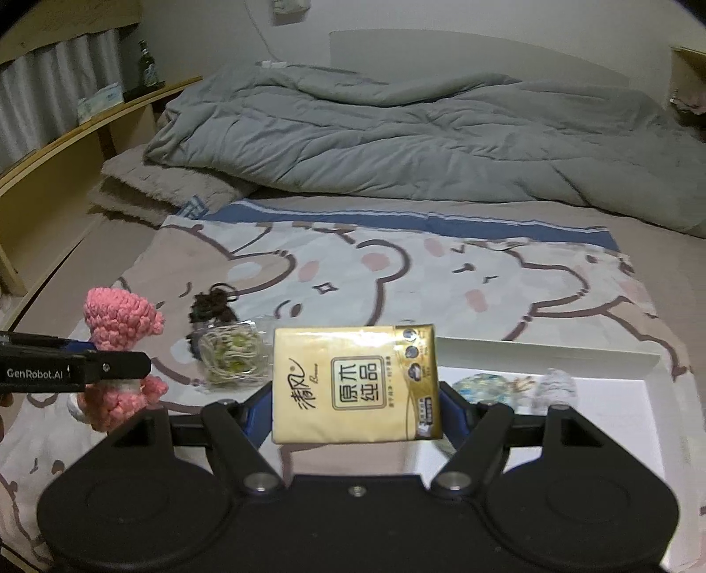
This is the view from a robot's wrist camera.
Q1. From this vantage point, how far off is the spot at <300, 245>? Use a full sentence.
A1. The camera is separated from the spot at <300, 245> by 557 mm.

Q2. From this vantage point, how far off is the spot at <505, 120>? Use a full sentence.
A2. The camera is separated from the spot at <505, 120> by 733 mm.

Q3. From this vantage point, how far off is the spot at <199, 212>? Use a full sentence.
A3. The camera is separated from the spot at <199, 212> by 664 mm.

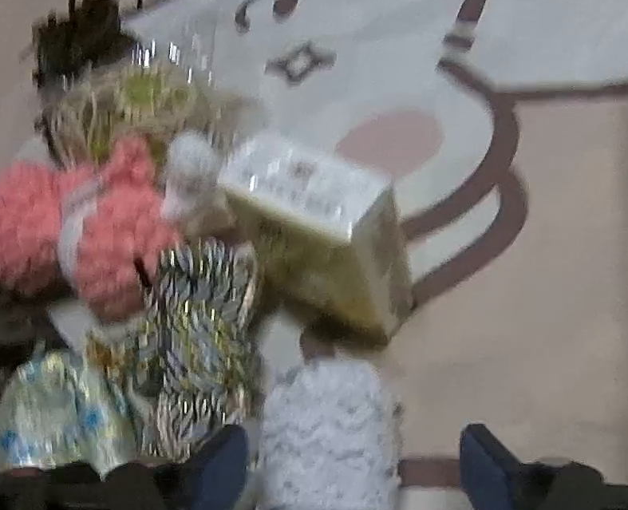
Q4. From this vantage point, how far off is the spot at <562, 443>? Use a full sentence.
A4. The camera is separated from the spot at <562, 443> by 186 mm.

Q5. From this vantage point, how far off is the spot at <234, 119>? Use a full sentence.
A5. The camera is separated from the spot at <234, 119> by 290 mm.

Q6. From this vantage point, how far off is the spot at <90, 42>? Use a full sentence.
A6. The camera is separated from the spot at <90, 42> by 277 mm.

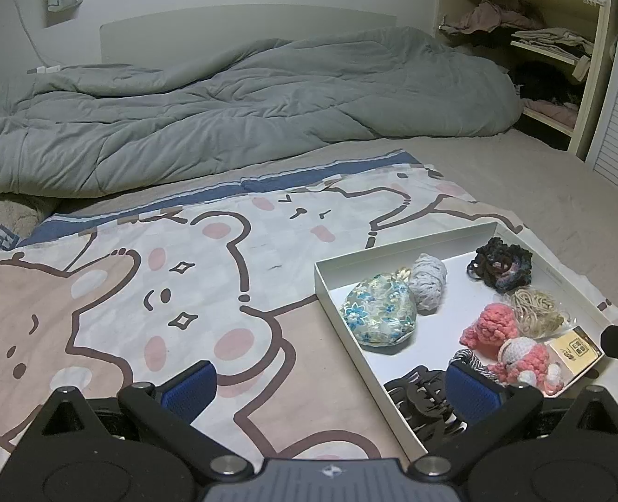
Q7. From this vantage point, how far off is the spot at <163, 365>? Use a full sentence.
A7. The camera is separated from the spot at <163, 365> by 346 mm.

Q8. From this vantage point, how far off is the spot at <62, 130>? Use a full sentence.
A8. The camera is separated from the spot at <62, 130> by 609 mm.

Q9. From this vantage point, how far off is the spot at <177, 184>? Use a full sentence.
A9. The camera is separated from the spot at <177, 184> by 720 mm.

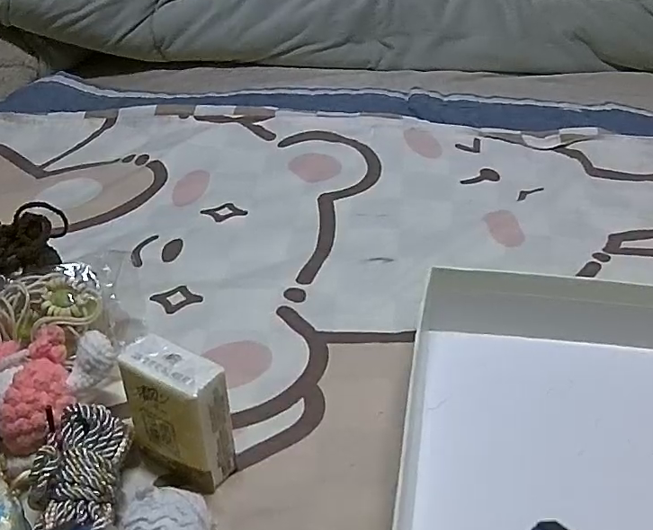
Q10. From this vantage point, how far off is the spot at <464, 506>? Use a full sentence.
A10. The camera is separated from the spot at <464, 506> by 325 mm.

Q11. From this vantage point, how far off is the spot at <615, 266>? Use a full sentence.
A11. The camera is separated from the spot at <615, 266> by 474 mm.

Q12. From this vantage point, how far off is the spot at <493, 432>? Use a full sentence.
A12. The camera is separated from the spot at <493, 432> by 360 mm.

